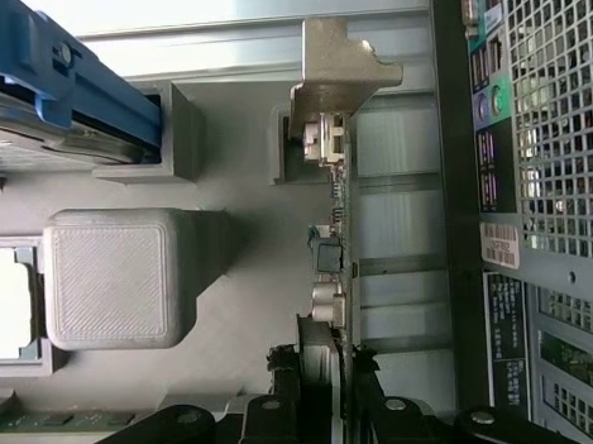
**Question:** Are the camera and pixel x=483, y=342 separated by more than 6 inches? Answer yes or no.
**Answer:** yes

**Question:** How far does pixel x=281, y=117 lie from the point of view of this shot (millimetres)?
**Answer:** Pixel x=281, y=117 sits about 200 millimetres away.

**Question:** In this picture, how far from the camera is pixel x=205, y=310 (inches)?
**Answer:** Approximately 9.4 inches.

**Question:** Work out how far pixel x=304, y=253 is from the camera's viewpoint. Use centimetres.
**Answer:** Roughly 23.9 centimetres from the viewpoint.

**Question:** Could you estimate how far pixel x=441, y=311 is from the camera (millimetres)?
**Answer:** 245 millimetres from the camera.

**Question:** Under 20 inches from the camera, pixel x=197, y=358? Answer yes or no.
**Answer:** yes

